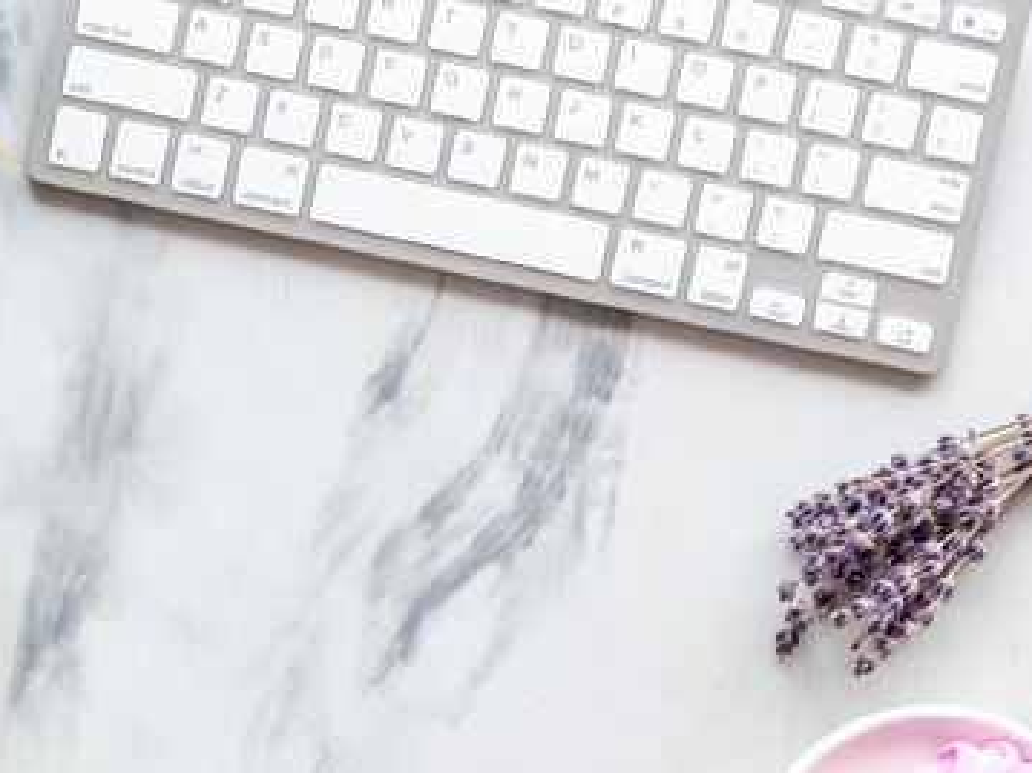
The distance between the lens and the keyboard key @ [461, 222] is 909 millimetres.
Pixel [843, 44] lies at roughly 901 millimetres from the camera.
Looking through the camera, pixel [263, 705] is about 927 millimetres away.
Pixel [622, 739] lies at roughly 924 millimetres from the camera.
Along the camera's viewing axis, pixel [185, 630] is 927 millimetres out.
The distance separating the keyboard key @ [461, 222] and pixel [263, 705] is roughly 164 millimetres.
